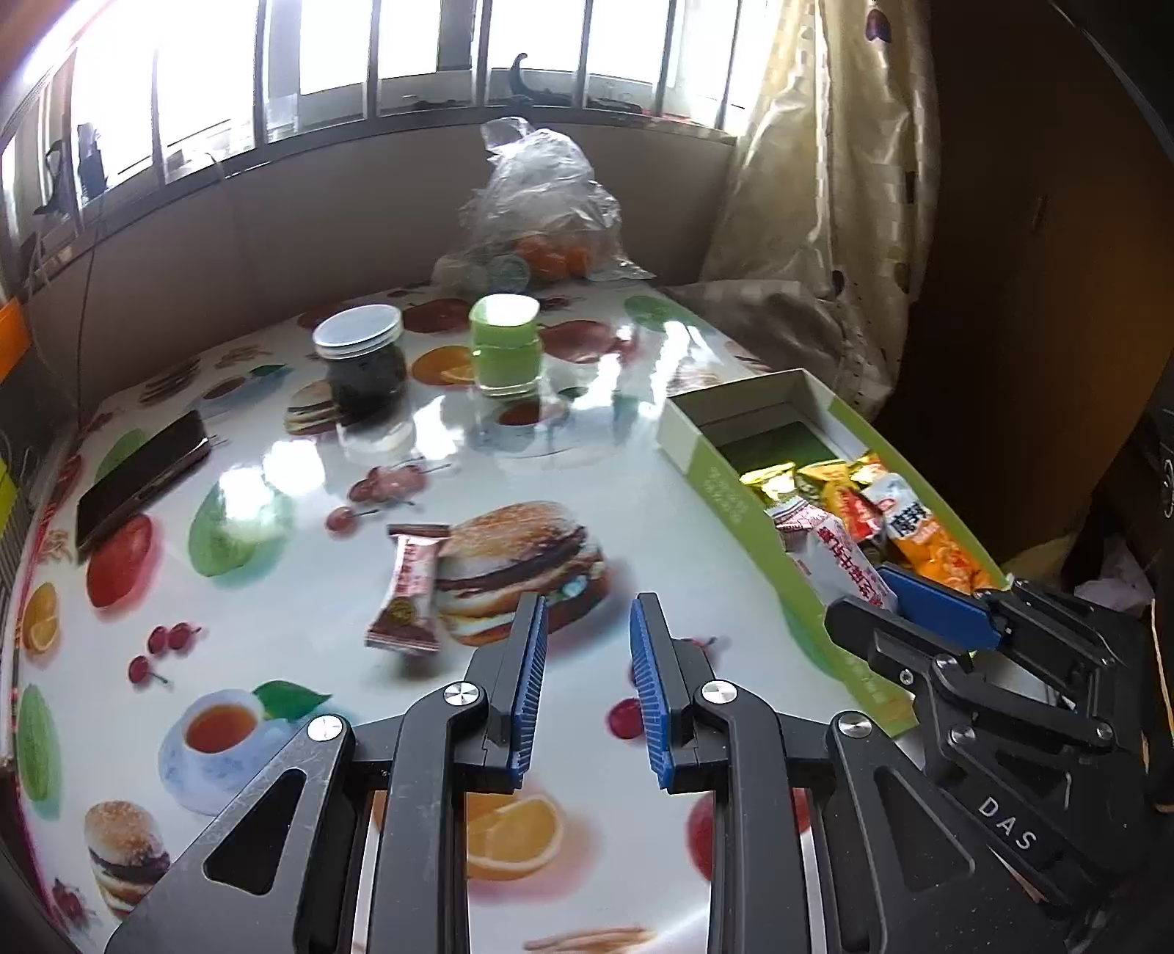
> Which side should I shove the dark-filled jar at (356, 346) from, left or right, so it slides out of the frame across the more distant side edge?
left
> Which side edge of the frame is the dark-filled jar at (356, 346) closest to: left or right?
left
